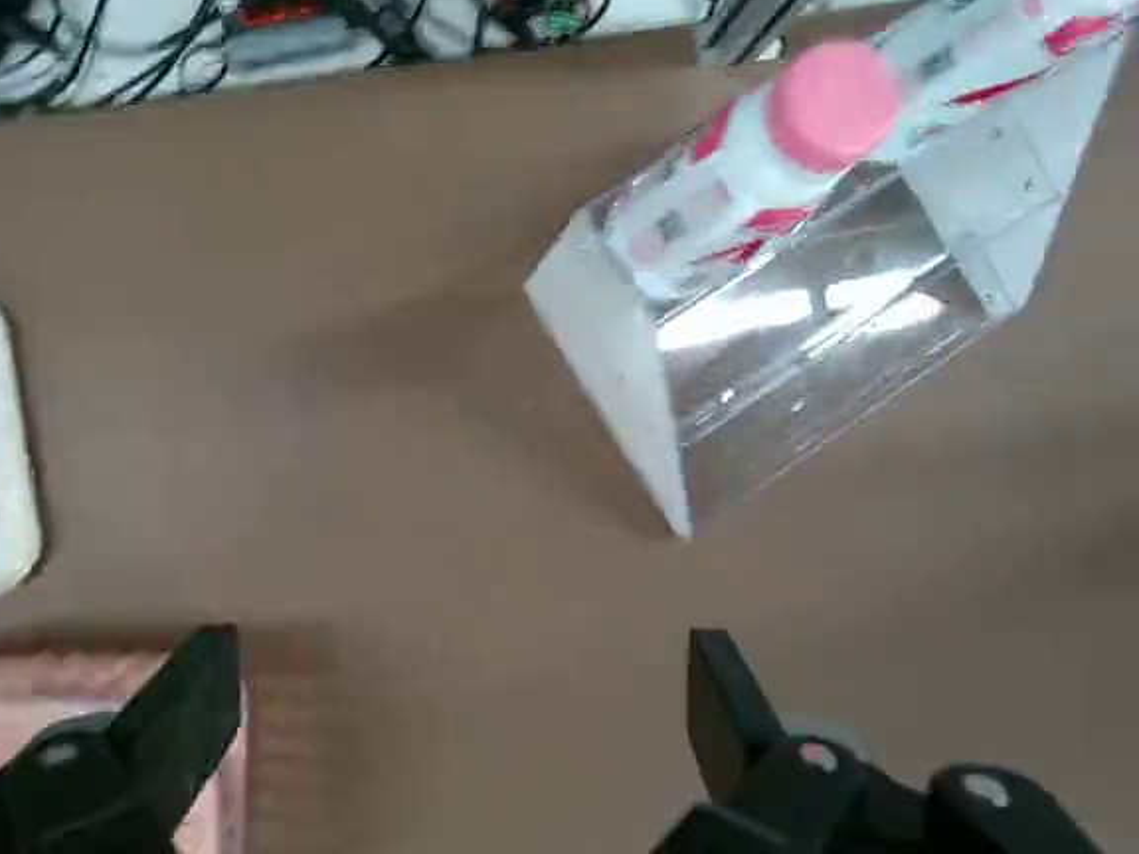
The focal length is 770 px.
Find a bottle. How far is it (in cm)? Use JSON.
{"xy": [693, 220], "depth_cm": 31.5}
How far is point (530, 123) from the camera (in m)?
0.638
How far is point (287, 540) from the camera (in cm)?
58.9
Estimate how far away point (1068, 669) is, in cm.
65.1
